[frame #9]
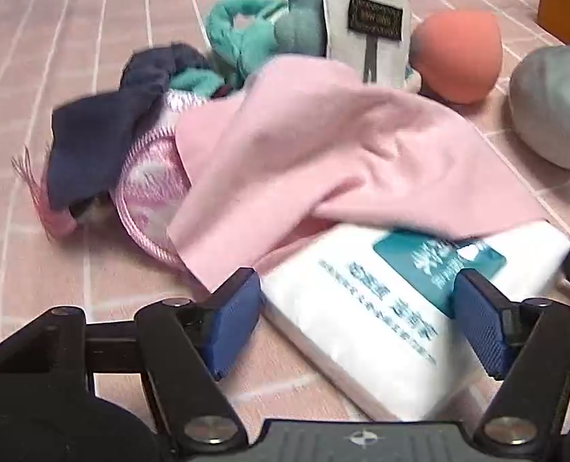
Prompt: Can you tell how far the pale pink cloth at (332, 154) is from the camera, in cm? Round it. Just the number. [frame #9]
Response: 18

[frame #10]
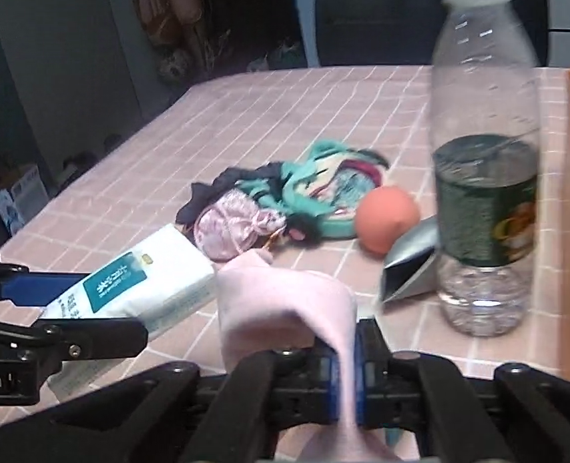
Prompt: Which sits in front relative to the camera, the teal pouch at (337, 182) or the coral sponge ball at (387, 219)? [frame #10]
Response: coral sponge ball

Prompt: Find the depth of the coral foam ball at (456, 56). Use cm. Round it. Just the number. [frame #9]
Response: 23

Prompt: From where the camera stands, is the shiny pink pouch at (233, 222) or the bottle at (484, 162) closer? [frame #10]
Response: bottle

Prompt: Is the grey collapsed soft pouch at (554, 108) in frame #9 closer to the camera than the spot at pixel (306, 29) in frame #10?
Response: yes

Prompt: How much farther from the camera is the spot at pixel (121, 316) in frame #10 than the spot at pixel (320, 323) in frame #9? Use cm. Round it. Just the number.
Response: 6

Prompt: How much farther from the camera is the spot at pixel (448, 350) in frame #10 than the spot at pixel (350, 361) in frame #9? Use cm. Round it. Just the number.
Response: 15

